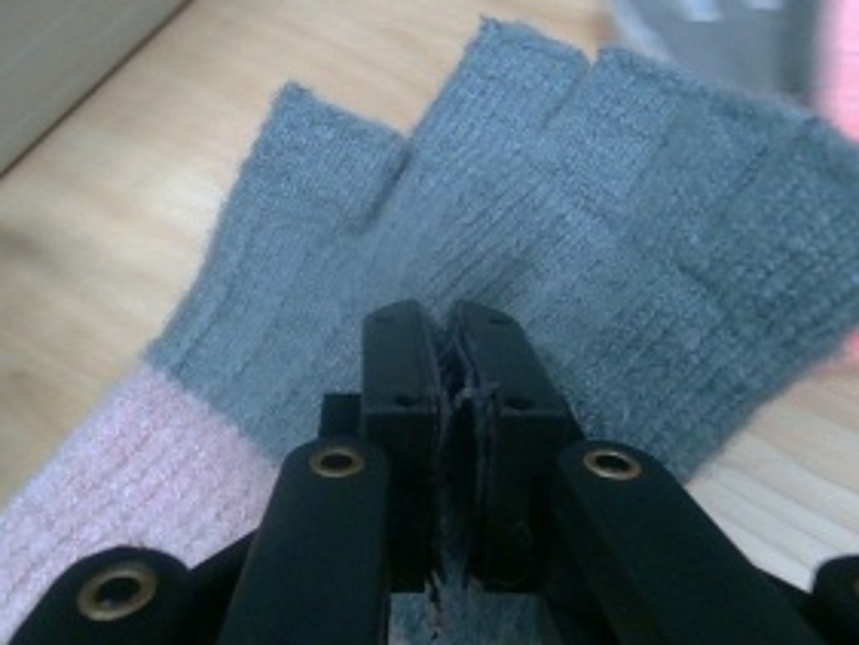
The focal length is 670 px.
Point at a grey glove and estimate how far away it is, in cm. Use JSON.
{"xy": [729, 22], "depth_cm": 25.7}
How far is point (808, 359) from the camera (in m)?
0.096
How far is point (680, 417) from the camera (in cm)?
10.2
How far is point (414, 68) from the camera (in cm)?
30.2
